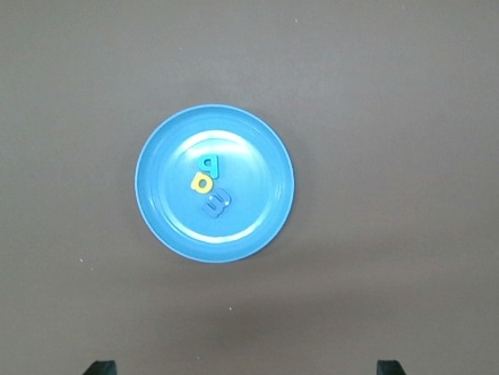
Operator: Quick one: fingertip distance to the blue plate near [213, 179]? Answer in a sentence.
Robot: That's about 416 millimeters.
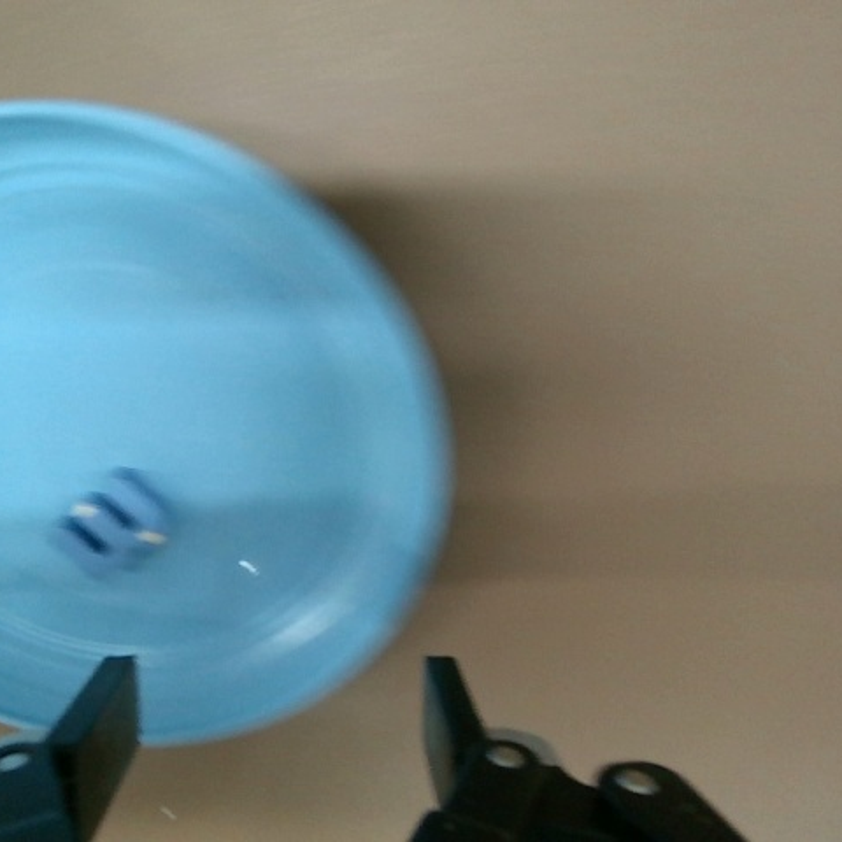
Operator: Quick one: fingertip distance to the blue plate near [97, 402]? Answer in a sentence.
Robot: That's about 97 millimeters.
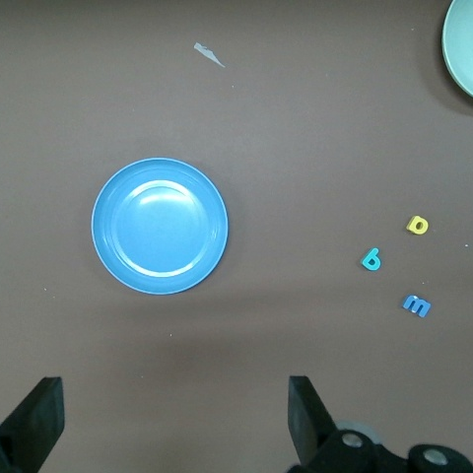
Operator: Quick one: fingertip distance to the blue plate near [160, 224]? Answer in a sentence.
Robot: That's about 417 millimeters.
